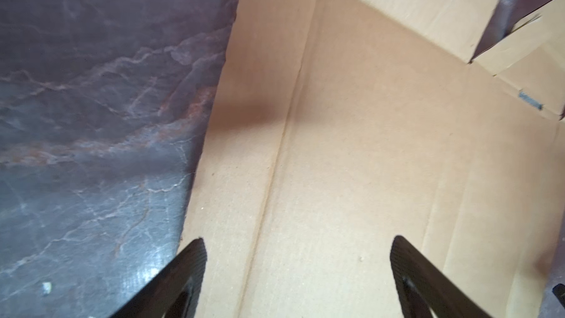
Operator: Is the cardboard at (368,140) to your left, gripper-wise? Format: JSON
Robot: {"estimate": false}
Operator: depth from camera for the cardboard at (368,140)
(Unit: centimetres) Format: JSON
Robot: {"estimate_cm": 17.3}
